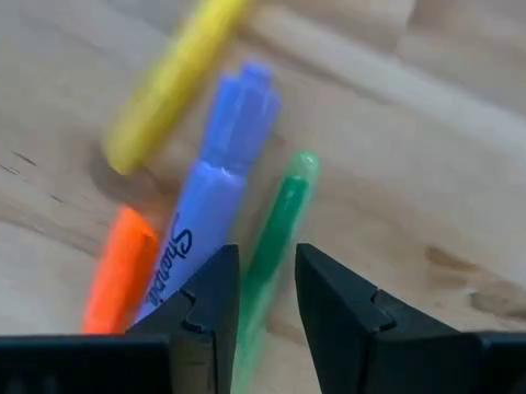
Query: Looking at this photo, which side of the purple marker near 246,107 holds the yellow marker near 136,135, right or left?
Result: left
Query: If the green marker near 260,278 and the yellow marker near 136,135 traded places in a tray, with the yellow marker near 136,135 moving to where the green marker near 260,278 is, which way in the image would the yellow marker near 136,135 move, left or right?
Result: right
